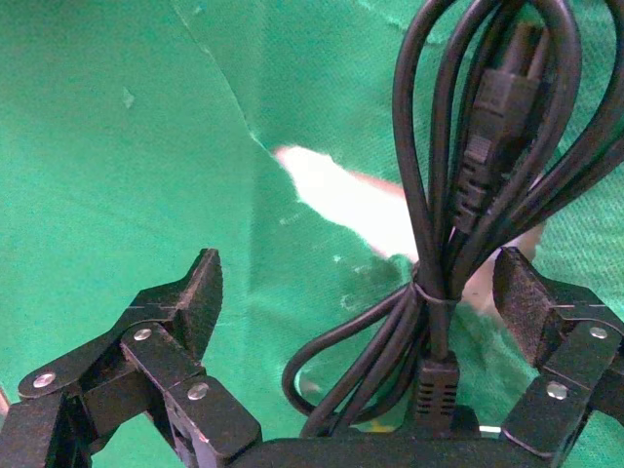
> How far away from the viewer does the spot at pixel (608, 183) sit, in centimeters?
14.0
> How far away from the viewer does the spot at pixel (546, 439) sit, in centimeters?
7.1
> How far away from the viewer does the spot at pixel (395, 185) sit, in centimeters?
17.2
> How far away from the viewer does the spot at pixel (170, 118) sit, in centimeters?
20.4
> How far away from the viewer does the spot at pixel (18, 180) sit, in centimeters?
27.0
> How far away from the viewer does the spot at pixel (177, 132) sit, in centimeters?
20.6
